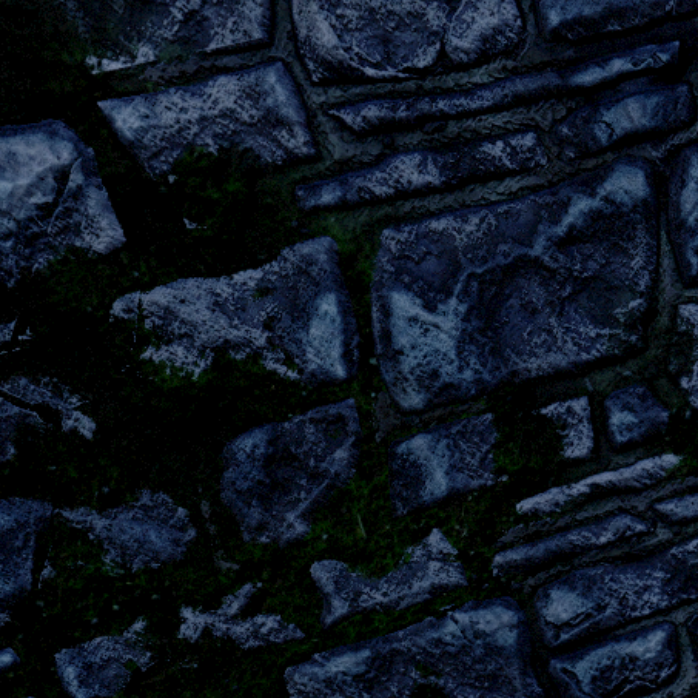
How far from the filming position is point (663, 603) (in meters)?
2.21

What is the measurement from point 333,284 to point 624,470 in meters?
1.50

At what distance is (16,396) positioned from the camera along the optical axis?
6.31 feet

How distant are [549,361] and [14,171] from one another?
6.89ft

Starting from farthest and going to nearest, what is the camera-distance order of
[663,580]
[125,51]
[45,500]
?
1. [663,580]
2. [45,500]
3. [125,51]

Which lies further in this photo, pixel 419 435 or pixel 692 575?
pixel 692 575

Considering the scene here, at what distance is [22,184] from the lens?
5.88 feet

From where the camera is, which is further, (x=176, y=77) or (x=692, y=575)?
(x=692, y=575)

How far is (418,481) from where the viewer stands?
2.05 meters

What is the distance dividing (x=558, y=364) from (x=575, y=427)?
11.5 inches

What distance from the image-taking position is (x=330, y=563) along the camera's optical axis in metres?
2.10

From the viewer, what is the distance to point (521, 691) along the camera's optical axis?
7.39 feet

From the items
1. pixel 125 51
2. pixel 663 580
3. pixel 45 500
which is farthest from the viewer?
pixel 663 580

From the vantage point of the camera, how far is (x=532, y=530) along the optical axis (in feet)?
6.94

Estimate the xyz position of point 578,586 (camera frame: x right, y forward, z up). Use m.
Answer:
(1.04, 2.17, -1.06)

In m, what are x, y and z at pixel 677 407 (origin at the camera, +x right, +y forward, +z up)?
(1.43, 2.04, -0.25)

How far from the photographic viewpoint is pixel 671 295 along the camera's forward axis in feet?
6.40

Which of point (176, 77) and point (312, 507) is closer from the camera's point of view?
point (176, 77)

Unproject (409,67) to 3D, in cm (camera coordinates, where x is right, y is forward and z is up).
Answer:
(22, 176, 103)

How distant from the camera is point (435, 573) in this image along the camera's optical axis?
2.13 metres

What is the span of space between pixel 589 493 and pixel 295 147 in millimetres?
1873

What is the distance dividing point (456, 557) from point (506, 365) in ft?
2.81

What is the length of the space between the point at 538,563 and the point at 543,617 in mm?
269
